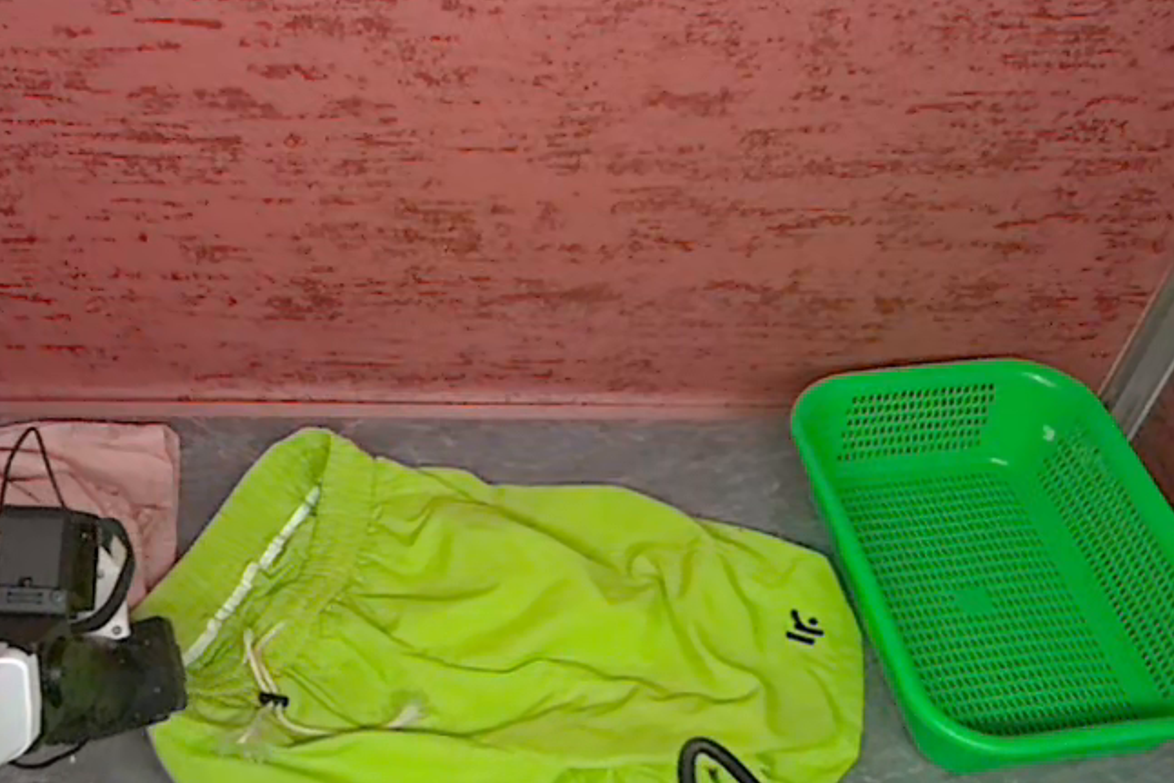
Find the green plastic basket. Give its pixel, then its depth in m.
(1022, 589), 1.107 m
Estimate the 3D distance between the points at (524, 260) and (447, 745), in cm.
42.5
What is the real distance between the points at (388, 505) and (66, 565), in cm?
40.4
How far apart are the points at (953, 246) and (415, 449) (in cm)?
49.6
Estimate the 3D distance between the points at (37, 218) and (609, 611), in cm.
57.7
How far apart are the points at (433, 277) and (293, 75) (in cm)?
21.9
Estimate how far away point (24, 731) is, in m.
0.673
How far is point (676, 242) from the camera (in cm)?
111.4
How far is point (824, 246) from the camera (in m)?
1.118
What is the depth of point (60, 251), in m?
1.124
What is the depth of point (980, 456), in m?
1.184
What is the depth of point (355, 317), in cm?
118.2
